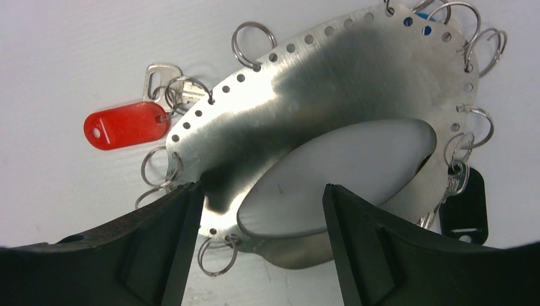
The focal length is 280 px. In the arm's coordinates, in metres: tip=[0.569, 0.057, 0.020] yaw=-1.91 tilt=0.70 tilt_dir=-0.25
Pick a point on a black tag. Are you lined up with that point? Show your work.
Black tag: at (468, 207)
Where the gripper would land if lowered straight down: (263, 182)
Error right in the picture ≈ 0.113 m
Error up in the picture ≈ -0.011 m
Picture right, in the arm's axes = (cos(yaw), sin(yaw)) = (cos(-1.91), sin(-1.91)) = (-0.333, -0.943)
Picture up, in the arm's axes = (-sin(yaw), cos(yaw)) = (0.943, -0.333)
Move = error right × picture right + error up × picture up = 0.113 × (-0.333, -0.943) + (-0.011) × (0.943, -0.333) = (-0.048, -0.103) m
New position = tip + move = (0.569, 0.057) + (-0.048, -0.103) = (0.521, -0.046) m
Length of the move = √((-0.048)² + (-0.103)²) = 0.114 m
Lined up (within 0.02 m)? 0.114 ≥ 0.02, so no
